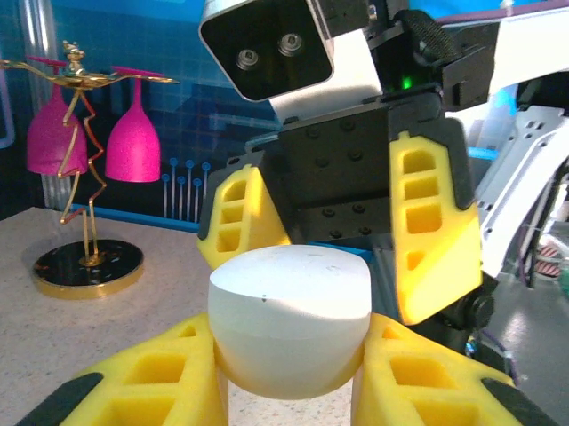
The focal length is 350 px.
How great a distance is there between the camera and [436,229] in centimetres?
11.1

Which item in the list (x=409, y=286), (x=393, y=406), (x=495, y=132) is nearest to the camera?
(x=393, y=406)

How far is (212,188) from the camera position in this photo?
0.15 metres

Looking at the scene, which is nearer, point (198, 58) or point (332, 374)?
point (332, 374)

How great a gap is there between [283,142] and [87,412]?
0.424 ft

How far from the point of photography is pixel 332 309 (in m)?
0.07

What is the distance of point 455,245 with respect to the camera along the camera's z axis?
0.10 meters

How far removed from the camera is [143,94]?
70.6cm

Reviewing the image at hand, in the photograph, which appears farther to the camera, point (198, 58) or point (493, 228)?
point (198, 58)

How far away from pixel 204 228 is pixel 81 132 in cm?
51.6

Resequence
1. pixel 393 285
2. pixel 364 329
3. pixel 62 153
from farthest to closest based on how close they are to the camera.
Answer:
pixel 393 285 > pixel 62 153 > pixel 364 329

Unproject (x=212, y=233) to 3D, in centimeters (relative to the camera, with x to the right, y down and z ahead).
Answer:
(-2.9, 0.9, 13.9)

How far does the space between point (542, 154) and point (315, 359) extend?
0.42 m

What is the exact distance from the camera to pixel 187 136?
725mm

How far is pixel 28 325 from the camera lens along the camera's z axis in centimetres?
42.8

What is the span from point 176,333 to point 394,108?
0.376 feet

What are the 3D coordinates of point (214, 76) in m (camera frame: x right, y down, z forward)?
(-0.137, -0.267, 0.678)

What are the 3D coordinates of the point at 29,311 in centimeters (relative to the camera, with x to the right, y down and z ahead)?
(-33.5, 13.1, 45.0)

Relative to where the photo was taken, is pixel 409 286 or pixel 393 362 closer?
pixel 393 362

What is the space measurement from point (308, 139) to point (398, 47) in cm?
12.0

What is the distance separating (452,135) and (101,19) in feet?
2.52

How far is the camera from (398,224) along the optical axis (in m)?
0.11

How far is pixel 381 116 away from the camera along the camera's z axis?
0.472ft
